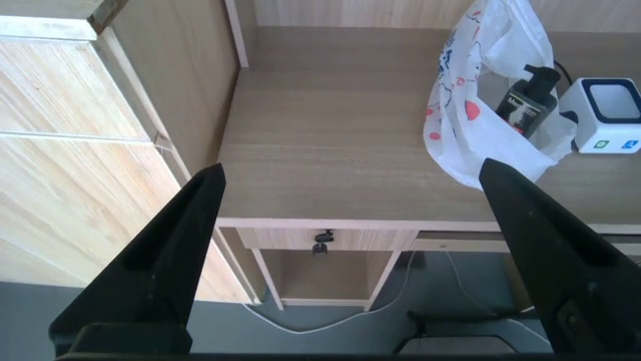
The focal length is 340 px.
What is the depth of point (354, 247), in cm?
56.6
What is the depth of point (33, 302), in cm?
113.3
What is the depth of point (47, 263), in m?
0.833
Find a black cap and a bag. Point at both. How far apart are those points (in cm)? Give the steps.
Black cap: at (546, 76), depth ~ 42.3 cm
Bag: at (482, 138), depth ~ 43.4 cm
Offset in the image plane ~ 11.0 cm
Depth offset = 43.4 - 42.3 = 1.1 cm
Straight-line distance = sqrt(offset in the image plane**2 + depth offset**2) = sqrt(11.0**2 + 1.1**2) = 11.1 cm
